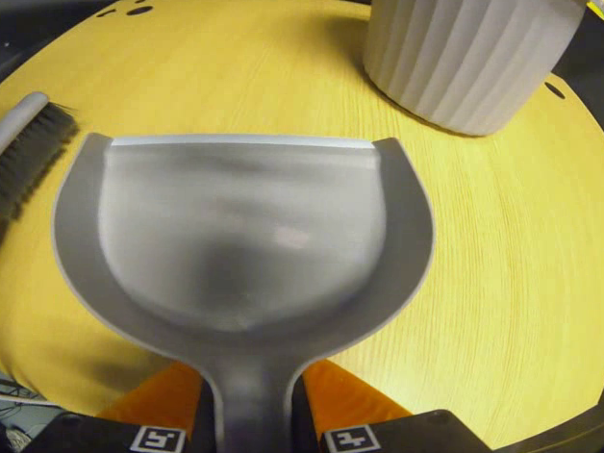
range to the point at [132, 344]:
6 inches
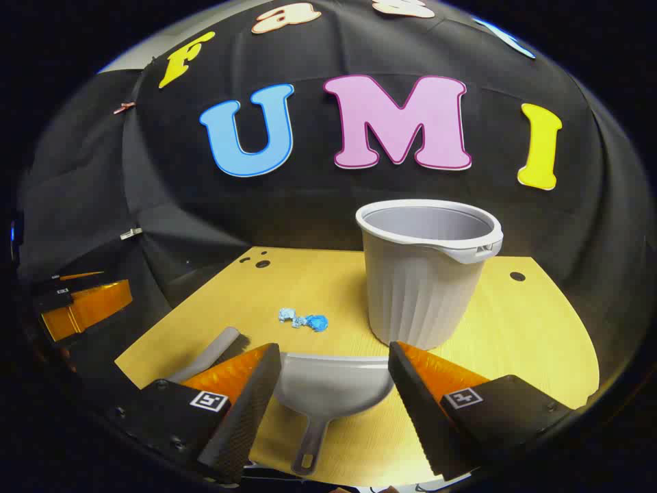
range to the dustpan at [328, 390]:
11 inches
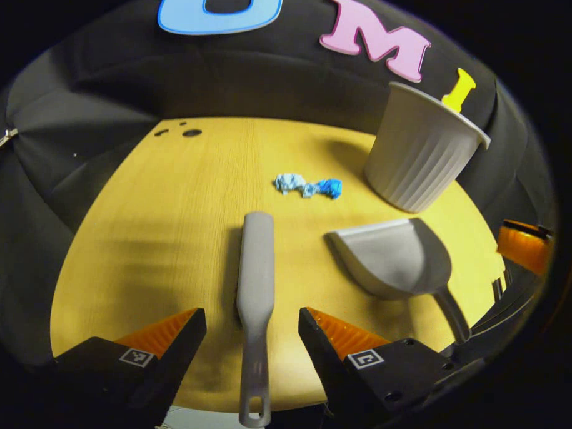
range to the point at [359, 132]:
26 inches
